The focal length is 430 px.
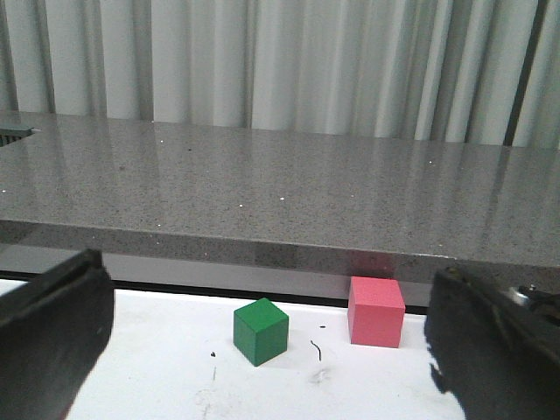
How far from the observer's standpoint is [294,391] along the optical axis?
466 millimetres

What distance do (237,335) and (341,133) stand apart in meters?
0.77

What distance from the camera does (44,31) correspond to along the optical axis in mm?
1186

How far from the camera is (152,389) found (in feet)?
1.51

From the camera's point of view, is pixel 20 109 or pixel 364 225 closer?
pixel 364 225

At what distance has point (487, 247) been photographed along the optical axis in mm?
595

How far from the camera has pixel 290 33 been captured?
3.581 feet

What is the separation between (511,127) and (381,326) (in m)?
0.86

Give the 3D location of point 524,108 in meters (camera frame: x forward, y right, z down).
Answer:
(1.103, 0.622, -0.208)

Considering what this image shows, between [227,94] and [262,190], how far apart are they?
0.49 m

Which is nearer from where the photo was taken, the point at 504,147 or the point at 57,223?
the point at 57,223

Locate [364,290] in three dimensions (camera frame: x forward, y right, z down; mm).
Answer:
(542, 106, 127)

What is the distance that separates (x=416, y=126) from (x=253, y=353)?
856 millimetres

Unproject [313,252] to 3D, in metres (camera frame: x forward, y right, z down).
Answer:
(0.580, 0.045, 0.084)

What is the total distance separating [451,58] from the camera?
3.605 feet

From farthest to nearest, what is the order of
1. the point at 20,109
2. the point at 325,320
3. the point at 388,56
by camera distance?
1. the point at 20,109
2. the point at 388,56
3. the point at 325,320

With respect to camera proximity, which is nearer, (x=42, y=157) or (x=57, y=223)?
(x=57, y=223)

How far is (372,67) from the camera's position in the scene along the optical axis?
43.74 inches

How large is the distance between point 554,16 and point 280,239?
0.91m

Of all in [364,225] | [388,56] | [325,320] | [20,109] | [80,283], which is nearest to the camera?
[80,283]

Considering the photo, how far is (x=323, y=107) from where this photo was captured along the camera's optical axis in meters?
1.15

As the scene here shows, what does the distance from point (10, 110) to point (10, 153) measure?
46.0 cm

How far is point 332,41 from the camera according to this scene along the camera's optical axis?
3.527 ft
